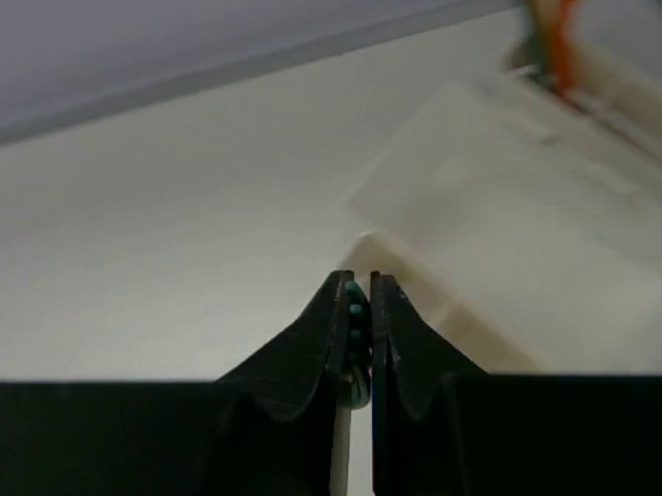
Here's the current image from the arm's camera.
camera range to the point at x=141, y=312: 51.6 centimetres
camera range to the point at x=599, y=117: 46.9 centimetres
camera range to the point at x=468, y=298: 44.5 centimetres
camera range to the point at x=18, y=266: 56.4 centimetres
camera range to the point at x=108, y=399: 3.4 centimetres
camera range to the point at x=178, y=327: 50.2 centimetres
